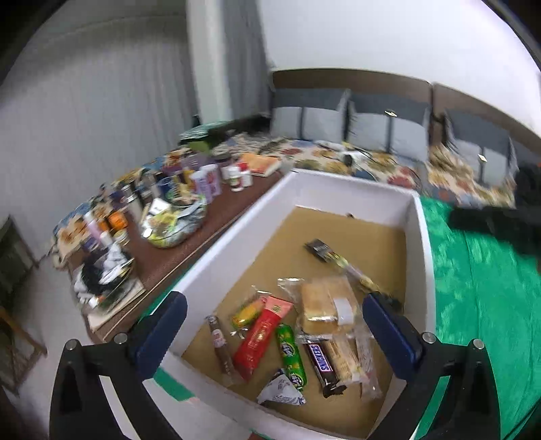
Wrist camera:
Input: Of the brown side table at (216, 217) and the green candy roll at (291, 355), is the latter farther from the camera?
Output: no
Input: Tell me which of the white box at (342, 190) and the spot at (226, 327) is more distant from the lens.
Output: white box at (342, 190)
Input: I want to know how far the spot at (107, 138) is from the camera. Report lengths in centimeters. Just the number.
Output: 181.6
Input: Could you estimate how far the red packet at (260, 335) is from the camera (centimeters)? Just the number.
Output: 26.7
